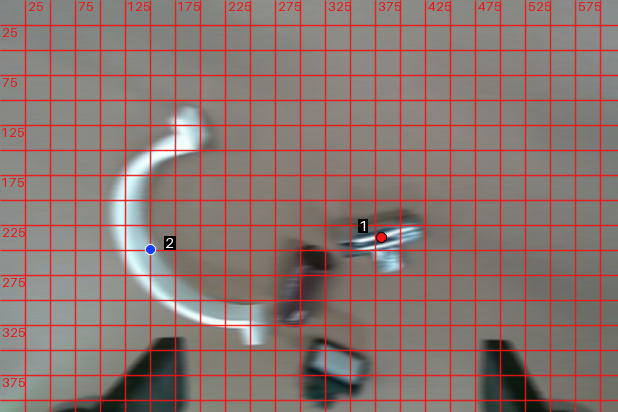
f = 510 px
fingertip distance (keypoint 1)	20.3 centimetres
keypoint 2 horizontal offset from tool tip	left by 17.0 centimetres
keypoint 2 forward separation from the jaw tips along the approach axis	25.7 centimetres
